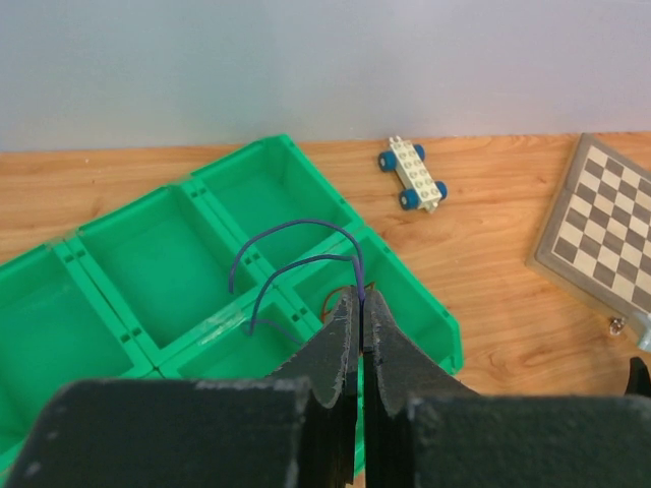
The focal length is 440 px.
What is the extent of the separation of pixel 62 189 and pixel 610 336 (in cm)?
69.4

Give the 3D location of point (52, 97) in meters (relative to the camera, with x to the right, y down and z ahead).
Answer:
(-0.272, -0.147, 0.465)

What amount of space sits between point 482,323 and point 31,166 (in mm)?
552

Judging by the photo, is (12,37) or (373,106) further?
(373,106)

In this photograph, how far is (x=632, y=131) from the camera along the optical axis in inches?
29.23

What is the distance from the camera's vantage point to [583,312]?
55.6 centimetres

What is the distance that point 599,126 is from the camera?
0.707 m

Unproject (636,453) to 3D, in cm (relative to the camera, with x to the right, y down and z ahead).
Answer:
(2.3, 1.5, 3.0)

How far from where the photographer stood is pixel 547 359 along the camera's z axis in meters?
0.517

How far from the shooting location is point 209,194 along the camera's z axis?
1.481 ft

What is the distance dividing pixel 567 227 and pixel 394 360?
23.53 inches

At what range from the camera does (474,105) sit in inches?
23.53

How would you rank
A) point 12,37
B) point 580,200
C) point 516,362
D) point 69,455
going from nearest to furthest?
point 69,455 → point 12,37 → point 516,362 → point 580,200

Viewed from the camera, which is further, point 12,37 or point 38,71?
point 38,71

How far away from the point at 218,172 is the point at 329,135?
168 millimetres

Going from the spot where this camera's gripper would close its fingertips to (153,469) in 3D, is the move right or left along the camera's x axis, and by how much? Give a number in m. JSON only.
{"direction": "left", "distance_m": 0.025}

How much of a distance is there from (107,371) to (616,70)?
735mm

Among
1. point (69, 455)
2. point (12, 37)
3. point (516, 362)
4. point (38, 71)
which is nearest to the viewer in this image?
point (69, 455)

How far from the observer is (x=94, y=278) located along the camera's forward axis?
1.292 feet

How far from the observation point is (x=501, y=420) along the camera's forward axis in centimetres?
3.2

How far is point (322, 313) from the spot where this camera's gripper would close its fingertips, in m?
0.347

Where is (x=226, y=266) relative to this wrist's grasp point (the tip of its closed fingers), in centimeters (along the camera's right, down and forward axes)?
(-11.5, 0.5, 32.5)

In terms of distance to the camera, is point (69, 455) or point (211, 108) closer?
point (69, 455)

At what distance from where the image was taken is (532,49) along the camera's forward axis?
0.521m

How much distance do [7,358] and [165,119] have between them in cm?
28.6

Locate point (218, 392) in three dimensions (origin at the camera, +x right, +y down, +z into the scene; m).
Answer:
(-0.008, 0.012, 0.035)

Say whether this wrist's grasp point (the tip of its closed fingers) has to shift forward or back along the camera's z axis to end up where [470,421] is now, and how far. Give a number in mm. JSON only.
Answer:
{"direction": "back", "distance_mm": 117}
